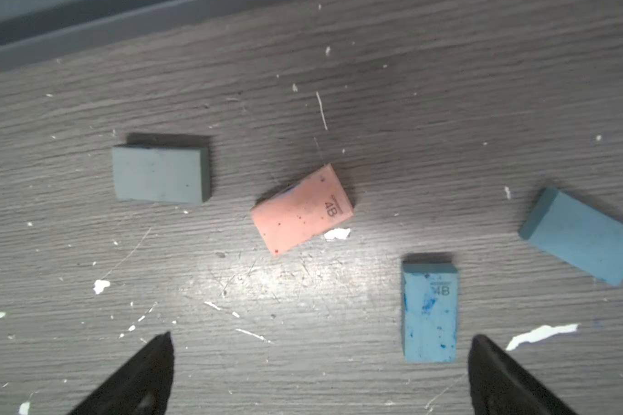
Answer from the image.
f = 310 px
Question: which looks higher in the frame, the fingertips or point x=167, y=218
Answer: Point x=167, y=218.

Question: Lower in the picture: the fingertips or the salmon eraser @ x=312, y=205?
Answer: The fingertips.

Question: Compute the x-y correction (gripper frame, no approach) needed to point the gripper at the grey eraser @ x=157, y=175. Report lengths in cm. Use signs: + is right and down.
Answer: -8.3, -2.1

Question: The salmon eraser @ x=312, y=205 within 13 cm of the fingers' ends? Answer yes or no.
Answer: Yes.

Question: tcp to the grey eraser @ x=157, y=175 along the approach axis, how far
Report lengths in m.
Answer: 0.069

